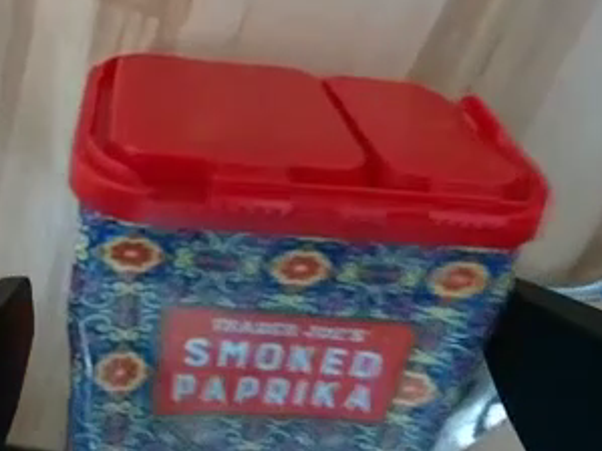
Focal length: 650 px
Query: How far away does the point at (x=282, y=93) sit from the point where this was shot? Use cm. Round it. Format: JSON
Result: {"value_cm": 10}
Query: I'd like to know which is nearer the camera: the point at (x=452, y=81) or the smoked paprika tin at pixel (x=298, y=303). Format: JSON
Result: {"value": "smoked paprika tin at pixel (x=298, y=303)"}
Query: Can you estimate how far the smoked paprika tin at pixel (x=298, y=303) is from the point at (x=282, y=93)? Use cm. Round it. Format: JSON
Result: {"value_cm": 3}
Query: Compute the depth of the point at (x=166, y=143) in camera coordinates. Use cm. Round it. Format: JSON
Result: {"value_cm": 8}
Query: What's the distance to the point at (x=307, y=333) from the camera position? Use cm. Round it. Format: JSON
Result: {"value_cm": 9}
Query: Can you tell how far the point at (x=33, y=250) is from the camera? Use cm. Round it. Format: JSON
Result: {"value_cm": 13}
